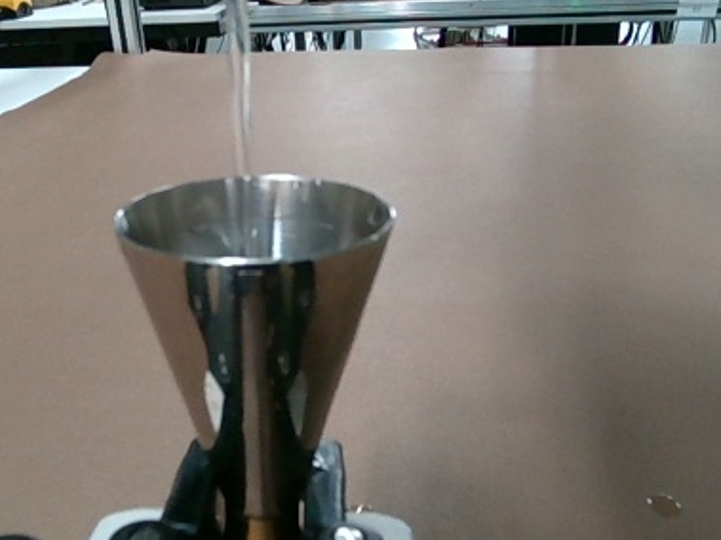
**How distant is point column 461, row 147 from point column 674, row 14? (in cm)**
The segment joining point column 674, row 14 and point column 461, row 147 has a length of 118 cm.

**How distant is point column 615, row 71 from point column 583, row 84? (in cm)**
The segment joining point column 583, row 84 and point column 615, row 71 has a length of 8 cm.

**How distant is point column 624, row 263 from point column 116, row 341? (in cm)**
The segment joining point column 116, row 341 and point column 624, row 263 has a length of 31 cm.

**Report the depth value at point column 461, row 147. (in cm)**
From the viewpoint of this photo, point column 461, row 147 is 68 cm away.

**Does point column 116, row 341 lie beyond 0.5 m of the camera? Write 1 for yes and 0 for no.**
0

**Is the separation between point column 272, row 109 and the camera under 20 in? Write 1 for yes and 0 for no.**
0

